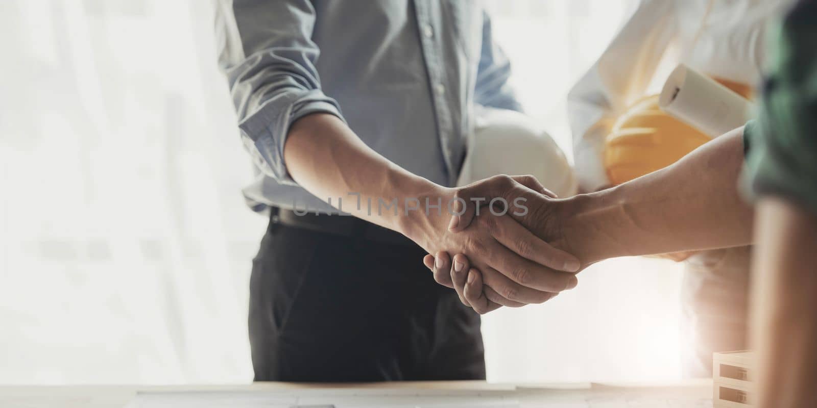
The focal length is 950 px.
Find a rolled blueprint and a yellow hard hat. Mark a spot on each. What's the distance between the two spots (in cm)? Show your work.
Rolled blueprint: at (703, 102), depth ≈ 149.6 cm
Yellow hard hat: at (653, 137), depth ≈ 157.6 cm
Gap in the image plane ≈ 7.7 cm
Depth gap = 157.6 - 149.6 = 8.0 cm
Distance = sqrt(gap in the image plane^2 + depth gap^2) = sqrt(7.7^2 + 8.0^2) = 11.1 cm
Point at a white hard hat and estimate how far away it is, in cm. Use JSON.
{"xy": [514, 152], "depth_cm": 162.4}
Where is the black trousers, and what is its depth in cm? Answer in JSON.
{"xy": [355, 313], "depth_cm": 159.0}
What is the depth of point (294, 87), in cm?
146.1
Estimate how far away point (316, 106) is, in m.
1.45
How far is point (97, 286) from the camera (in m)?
2.34
